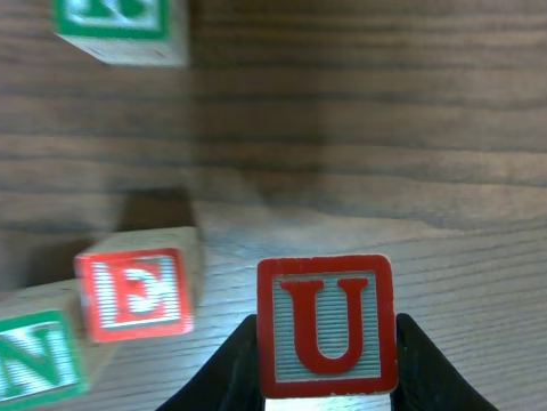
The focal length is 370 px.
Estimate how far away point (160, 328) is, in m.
0.117
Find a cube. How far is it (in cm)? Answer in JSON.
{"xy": [139, 267], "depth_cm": 11.3}
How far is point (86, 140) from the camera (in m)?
0.132
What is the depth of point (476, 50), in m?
0.152
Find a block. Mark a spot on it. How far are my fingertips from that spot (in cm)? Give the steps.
Where the fingertips would meet: at (316, 337), depth ≈ 9.5 cm
Block: at (326, 327), depth ≈ 7.9 cm
Ahead = object depth - fingertip depth = 7.9 - 9.5 = -1.6 cm
Right of the fingertips ≈ 0.2 cm
Down from the fingertips ≈ -0.8 cm
Straight-line distance = sqrt(ahead^2 + right^2 + down^2) = sqrt((-1.6)^2 + 0.2^2 + (-0.8)^2) = 1.8 cm
